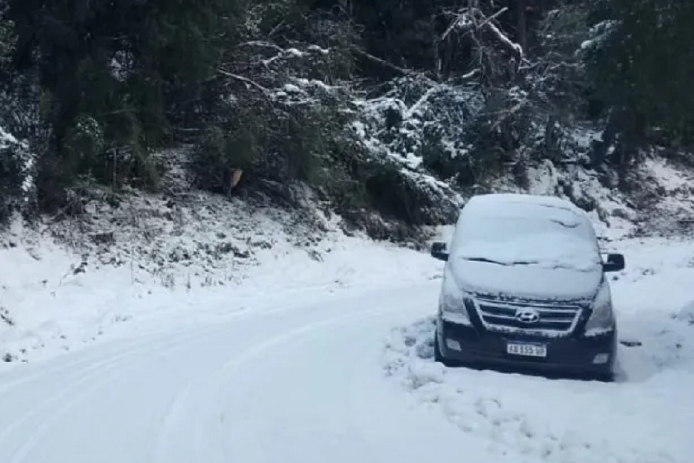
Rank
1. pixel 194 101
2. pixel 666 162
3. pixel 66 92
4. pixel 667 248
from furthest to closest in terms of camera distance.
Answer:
pixel 666 162 → pixel 667 248 → pixel 194 101 → pixel 66 92

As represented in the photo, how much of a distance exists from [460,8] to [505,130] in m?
4.03

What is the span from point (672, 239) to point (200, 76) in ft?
52.0

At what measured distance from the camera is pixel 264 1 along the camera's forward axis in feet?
73.7

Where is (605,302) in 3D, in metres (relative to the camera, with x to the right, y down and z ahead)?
(2.90, 0.79, 10.77)

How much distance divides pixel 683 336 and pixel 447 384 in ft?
15.4

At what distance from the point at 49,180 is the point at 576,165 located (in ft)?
66.7

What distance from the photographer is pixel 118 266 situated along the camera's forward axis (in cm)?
1728

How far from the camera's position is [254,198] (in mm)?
23135

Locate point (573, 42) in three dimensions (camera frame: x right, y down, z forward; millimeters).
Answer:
(6434, -5367, 26998)

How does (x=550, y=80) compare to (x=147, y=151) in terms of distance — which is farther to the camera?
(x=550, y=80)

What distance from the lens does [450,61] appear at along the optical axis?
96.5ft

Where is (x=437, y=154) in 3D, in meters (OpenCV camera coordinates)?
(2.55, -2.15, 26.65)

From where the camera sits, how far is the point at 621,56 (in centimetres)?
1321

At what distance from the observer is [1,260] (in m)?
15.4

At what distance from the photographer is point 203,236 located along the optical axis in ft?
66.3

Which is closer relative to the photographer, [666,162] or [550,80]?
[550,80]

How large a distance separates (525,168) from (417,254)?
9.19 meters

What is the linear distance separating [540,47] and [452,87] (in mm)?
4493

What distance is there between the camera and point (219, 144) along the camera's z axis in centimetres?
2100

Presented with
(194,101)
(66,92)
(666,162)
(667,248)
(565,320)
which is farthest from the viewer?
(666,162)

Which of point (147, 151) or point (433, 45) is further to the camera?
point (433, 45)

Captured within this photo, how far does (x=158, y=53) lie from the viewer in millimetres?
18648
